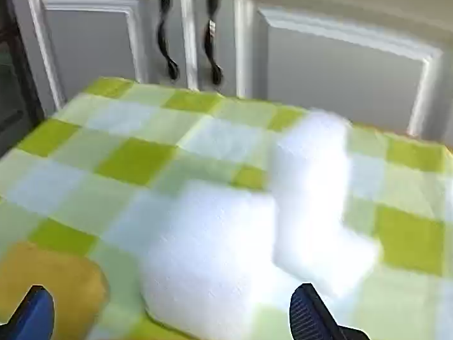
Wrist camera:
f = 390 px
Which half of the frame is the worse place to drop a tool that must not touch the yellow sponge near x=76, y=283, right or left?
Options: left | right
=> left
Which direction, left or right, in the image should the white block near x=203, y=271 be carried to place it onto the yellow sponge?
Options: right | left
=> left
